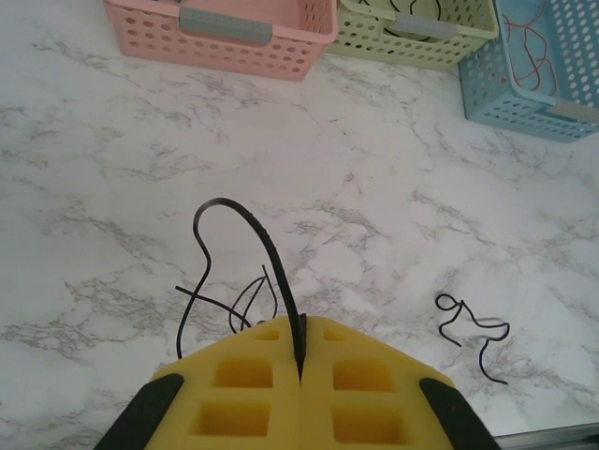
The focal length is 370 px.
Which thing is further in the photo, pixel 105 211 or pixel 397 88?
pixel 397 88

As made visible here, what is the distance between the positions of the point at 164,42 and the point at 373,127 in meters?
0.243

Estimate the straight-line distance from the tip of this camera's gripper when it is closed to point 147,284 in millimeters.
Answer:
256

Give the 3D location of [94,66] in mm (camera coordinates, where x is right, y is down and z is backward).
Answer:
(-198, -154, -352)

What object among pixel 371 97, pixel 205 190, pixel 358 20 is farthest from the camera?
pixel 371 97

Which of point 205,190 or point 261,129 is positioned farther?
point 261,129

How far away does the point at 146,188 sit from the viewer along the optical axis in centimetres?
33.6

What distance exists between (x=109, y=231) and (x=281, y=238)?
15.5cm

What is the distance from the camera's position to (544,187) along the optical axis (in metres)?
0.500

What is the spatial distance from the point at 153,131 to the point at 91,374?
21.9 centimetres

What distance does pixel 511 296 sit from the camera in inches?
16.99

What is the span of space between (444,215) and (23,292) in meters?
0.423

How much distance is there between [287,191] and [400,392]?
32.5 centimetres

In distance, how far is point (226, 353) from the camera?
0.072 meters

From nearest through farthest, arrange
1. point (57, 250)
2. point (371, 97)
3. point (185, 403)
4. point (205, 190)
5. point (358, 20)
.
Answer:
point (185, 403)
point (57, 250)
point (205, 190)
point (358, 20)
point (371, 97)

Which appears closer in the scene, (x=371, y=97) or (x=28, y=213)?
(x=28, y=213)

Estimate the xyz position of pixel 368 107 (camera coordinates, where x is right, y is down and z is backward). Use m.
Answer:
(0.086, -0.141, -0.442)

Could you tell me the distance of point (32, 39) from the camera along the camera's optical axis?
1.116ft

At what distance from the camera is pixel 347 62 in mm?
451

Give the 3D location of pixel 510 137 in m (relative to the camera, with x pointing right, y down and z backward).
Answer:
(0.298, -0.121, -0.506)

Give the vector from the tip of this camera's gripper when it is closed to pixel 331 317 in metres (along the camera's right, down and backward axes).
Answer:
(0.032, 0.061, -0.262)

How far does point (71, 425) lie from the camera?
27.2 centimetres

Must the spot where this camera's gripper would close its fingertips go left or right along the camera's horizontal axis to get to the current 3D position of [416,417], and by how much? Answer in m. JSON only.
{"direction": "right", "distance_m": 0.017}

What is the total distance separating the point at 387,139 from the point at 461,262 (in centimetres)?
17.0

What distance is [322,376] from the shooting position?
0.214ft

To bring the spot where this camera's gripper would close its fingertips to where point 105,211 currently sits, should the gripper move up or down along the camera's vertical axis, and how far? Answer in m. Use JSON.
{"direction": "up", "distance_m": 0.041}

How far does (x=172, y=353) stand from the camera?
30.6cm
